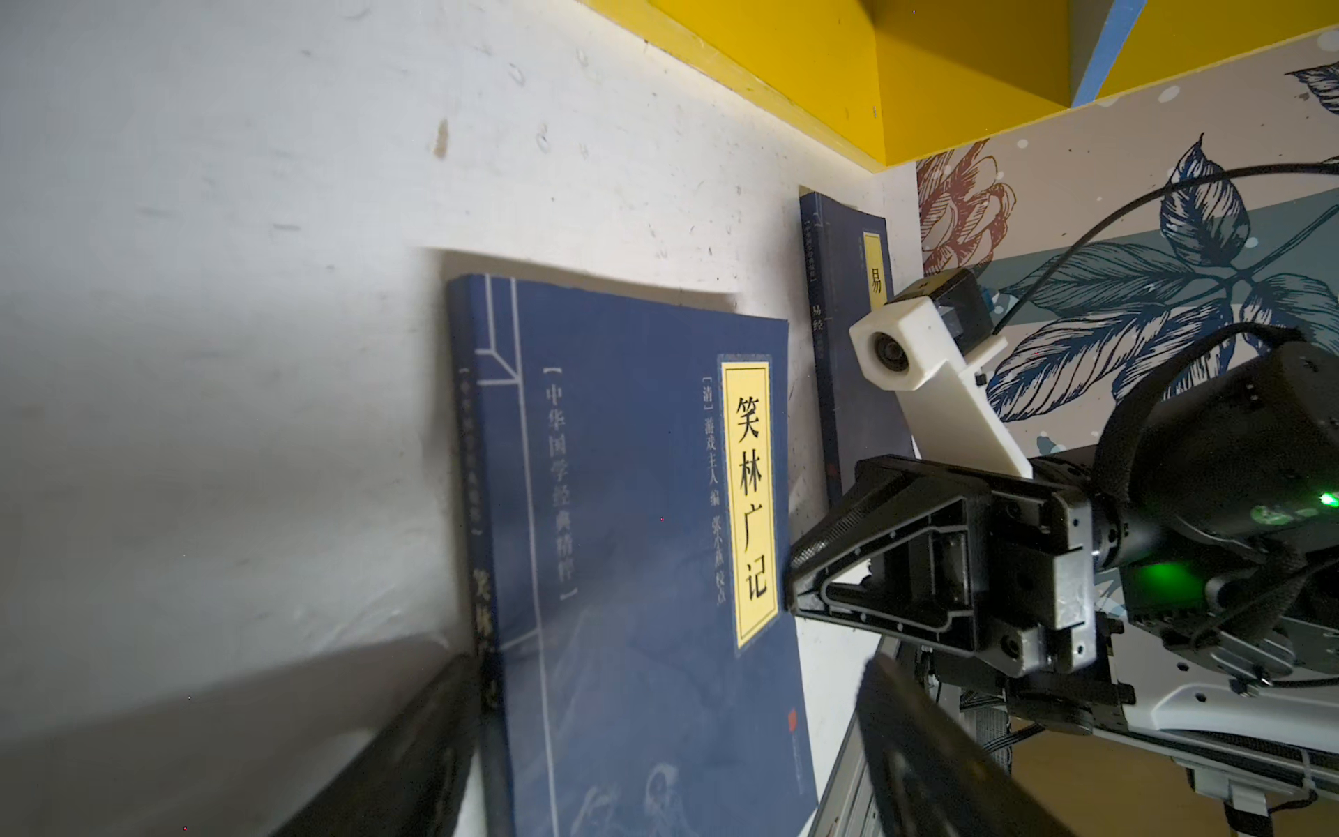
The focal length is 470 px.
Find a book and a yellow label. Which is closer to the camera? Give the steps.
Book: at (621, 402), depth ≈ 11.9 cm
Yellow label: at (746, 376), depth ≈ 16.3 cm
Comparison: 11.9 < 16.3
Closer to the camera: book
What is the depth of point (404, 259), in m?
0.089
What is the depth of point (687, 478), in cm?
13.9
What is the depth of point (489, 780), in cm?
9.7
